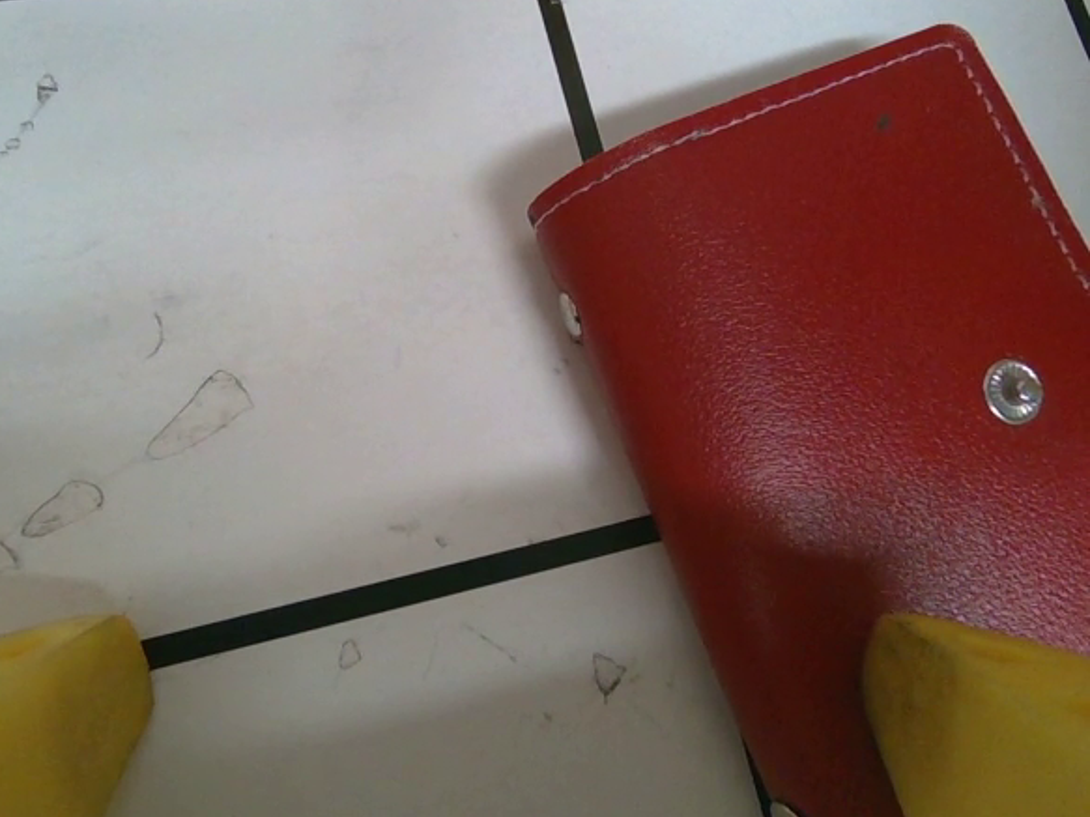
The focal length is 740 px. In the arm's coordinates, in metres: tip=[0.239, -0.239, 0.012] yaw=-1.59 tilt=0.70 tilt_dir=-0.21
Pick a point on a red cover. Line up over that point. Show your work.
Red cover: pixel (847, 339)
Going straight down, the gripper lands at: (491, 643)
Error right in the picture: about 0.045 m
Error up in the picture: about 0.039 m
Picture right, in the arm's axes = (cos(yaw), sin(yaw)) = (cos(-1.59), sin(-1.59)) = (-0.019, -1.000)
Picture up, in the arm's axes = (-sin(yaw), cos(yaw)) = (1.000, -0.019)
Move = error right * picture right + error up * picture up = 0.045 * (-0.019, -1.000) + 0.039 * (1.000, -0.019) = (0.038, -0.046) m
New position = tip + move = (0.239, -0.239) + (0.038, -0.046) = (0.277, -0.285) m
Length of the move = sqrt(0.038^2 + (-0.046)^2) = 0.060 m
Lined up already (within 0.02 m)? 0.060 >= 0.02, so no
